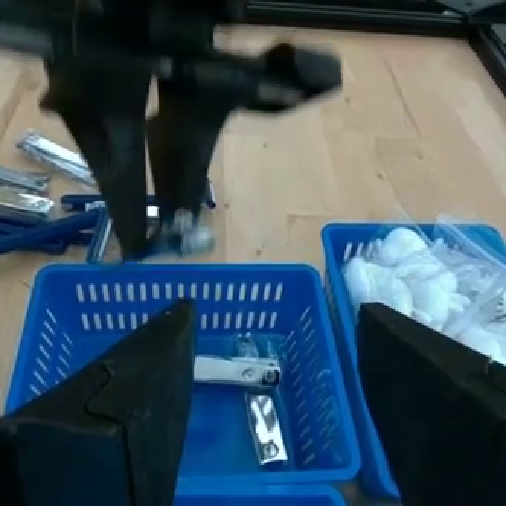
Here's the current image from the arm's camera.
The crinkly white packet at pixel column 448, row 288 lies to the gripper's right.
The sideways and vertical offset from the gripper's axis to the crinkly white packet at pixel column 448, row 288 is 0.103 m to the right and 0.058 m down.
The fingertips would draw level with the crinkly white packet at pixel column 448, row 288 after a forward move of 0.128 m.
